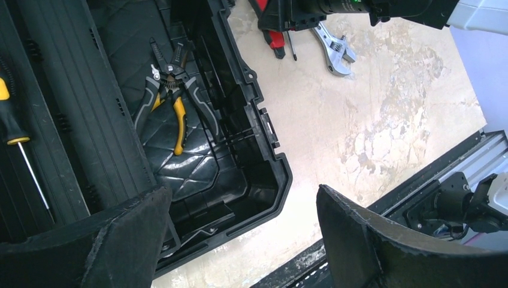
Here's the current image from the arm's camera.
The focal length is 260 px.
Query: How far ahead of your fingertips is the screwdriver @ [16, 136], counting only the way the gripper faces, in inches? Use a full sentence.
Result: Looking down the gripper's axis, the fingertips are behind the screwdriver @ [16, 136] by 2.6 inches.
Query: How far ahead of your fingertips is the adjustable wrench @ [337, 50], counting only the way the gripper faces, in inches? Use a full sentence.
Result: Looking down the gripper's axis, the fingertips are behind the adjustable wrench @ [337, 50] by 15.1 inches.
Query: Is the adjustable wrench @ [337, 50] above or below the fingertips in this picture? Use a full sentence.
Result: The adjustable wrench @ [337, 50] appears above the fingertips in the picture.
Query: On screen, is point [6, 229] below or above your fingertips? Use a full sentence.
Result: In the shot, point [6, 229] is below the fingertips.
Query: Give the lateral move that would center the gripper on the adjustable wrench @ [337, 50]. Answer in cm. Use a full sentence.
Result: With respect to the gripper tips, the lateral displacement of the adjustable wrench @ [337, 50] is 16.2 centimetres right.
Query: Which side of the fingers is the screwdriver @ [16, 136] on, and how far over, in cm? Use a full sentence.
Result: Seen from the wrist camera, the screwdriver @ [16, 136] is offset from the fingertips by 19.0 centimetres left.
